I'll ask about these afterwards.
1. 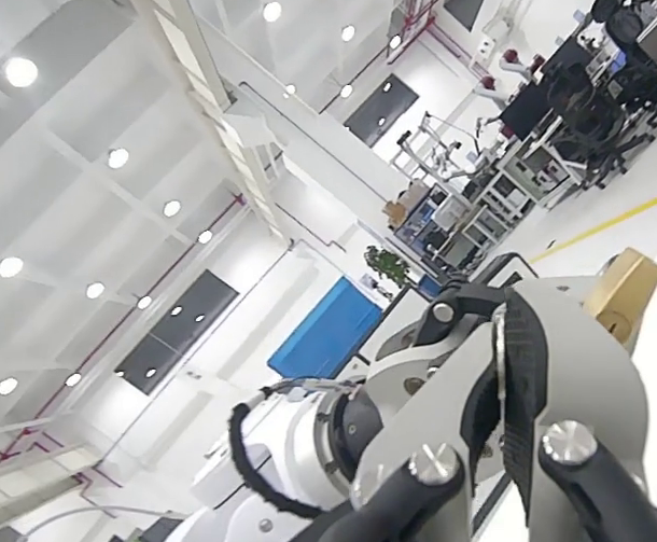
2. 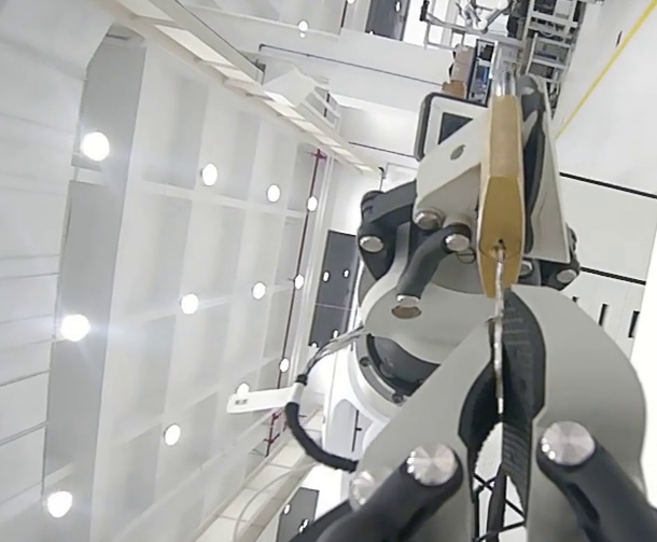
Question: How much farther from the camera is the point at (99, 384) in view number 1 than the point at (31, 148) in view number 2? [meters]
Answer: 3.17 metres

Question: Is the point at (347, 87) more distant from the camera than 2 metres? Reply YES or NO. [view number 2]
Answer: YES

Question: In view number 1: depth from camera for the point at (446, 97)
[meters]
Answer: about 6.88 metres

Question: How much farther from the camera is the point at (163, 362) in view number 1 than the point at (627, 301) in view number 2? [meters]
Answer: 4.79 metres

